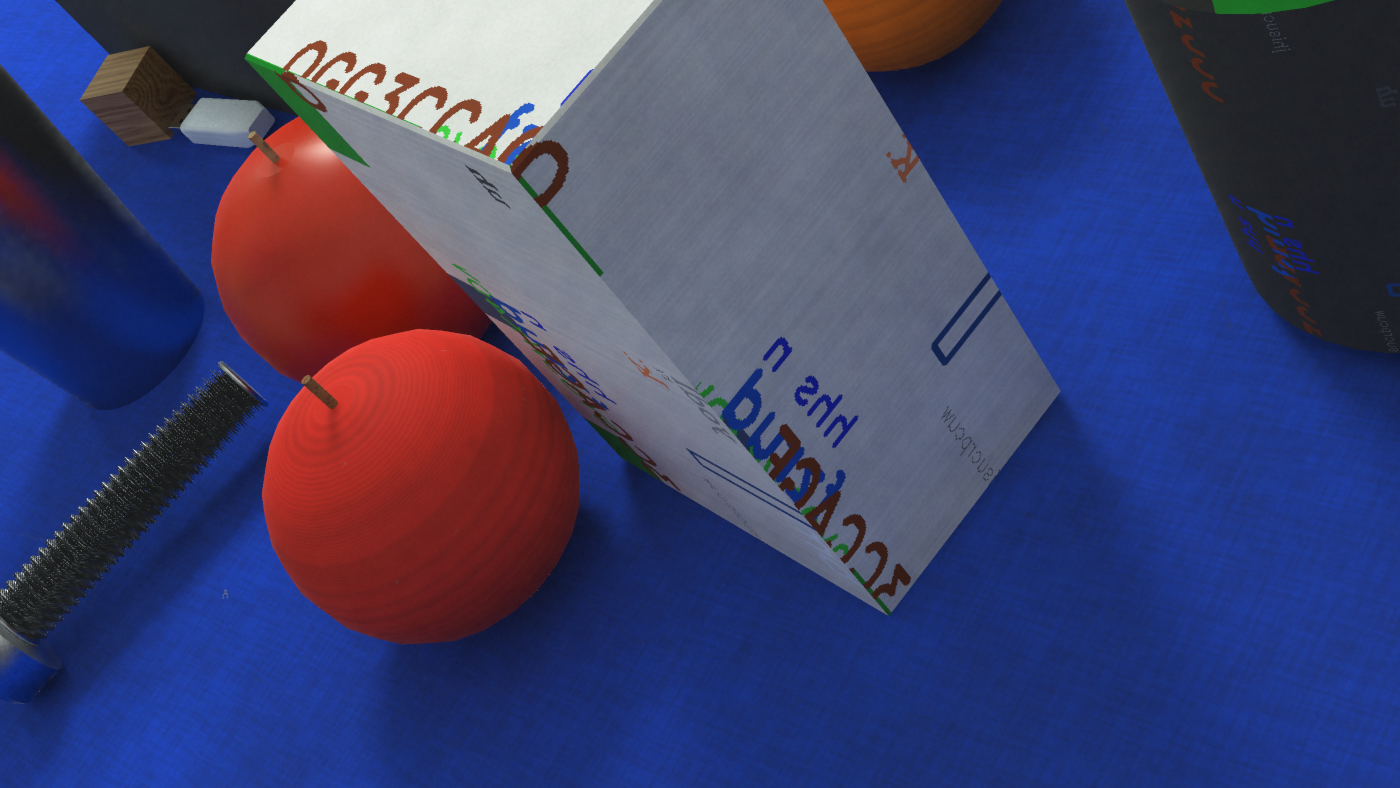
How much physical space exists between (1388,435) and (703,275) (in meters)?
0.143

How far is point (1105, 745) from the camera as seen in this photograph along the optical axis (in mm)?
344

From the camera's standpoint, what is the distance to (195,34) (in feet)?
2.094

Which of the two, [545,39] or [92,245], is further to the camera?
[92,245]

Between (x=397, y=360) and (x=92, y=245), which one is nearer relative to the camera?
(x=397, y=360)

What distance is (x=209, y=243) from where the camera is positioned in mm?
626

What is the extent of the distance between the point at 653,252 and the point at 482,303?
0.342 feet

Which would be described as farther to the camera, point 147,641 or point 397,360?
point 147,641

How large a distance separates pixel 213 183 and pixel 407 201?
0.310 m

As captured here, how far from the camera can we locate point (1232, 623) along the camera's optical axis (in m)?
0.345

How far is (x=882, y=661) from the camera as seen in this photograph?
38.1cm

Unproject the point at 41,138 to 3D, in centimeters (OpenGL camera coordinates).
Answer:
(-20.1, 7.8, -54.1)

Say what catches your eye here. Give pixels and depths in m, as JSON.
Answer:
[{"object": "bolt", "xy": [111, 529], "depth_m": 0.516}, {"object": "block", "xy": [137, 96], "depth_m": 0.674}]

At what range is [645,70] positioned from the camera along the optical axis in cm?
29.6

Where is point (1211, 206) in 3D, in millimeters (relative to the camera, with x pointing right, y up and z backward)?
(118, 43, -409)

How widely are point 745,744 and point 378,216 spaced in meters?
0.172

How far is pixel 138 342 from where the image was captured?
576 mm

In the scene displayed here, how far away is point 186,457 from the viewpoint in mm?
519
